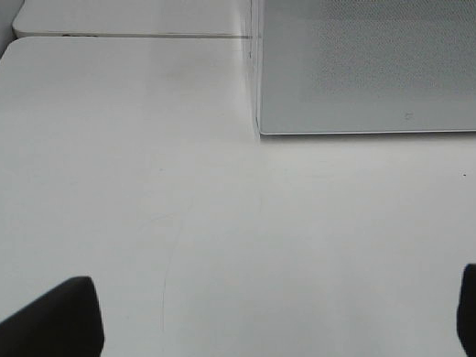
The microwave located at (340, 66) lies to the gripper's right.
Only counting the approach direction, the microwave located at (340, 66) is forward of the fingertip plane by 38.2 cm.
